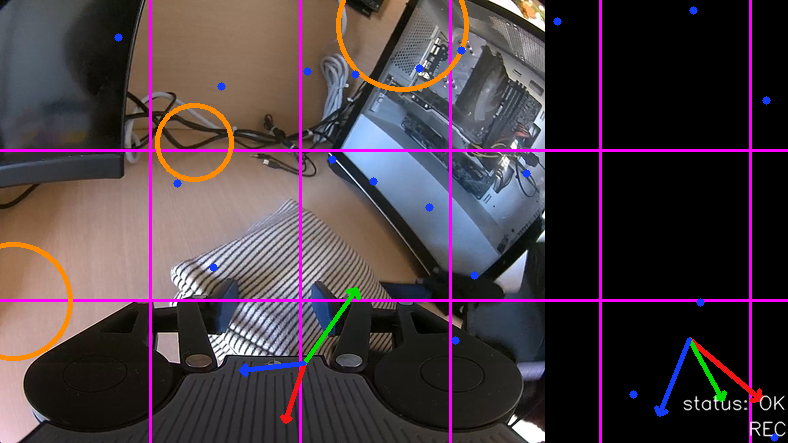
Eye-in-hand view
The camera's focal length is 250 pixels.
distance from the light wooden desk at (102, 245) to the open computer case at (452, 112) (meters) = 0.453
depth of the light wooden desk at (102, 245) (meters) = 0.200
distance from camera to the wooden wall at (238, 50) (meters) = 0.315
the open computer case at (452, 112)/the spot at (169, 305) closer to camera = spot at (169, 305)
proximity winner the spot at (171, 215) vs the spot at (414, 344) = spot at (414, 344)
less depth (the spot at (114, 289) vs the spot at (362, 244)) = spot at (114, 289)
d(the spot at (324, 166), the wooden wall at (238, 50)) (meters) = 0.260
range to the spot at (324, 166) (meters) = 0.465
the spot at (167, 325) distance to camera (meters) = 0.084
